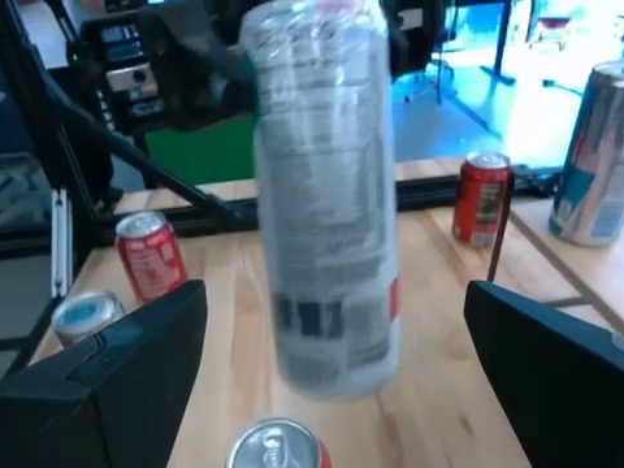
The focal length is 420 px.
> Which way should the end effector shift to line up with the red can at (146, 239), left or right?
Left
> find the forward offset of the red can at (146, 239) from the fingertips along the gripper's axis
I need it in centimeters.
33.0 centimeters
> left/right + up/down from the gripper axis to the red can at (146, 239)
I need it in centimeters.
Left by 18.6 centimeters / down by 11.5 centimeters
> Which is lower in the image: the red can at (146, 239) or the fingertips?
The fingertips
